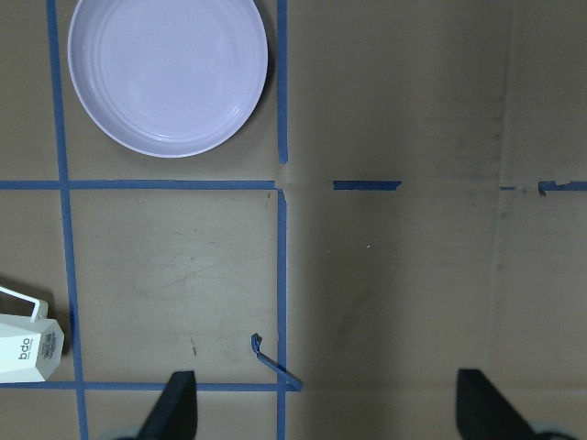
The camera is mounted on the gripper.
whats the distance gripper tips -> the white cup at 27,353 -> Around 40.4 centimeters.
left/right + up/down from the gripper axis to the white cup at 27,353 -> Left: 28.7 centimeters; down: 10.6 centimeters.
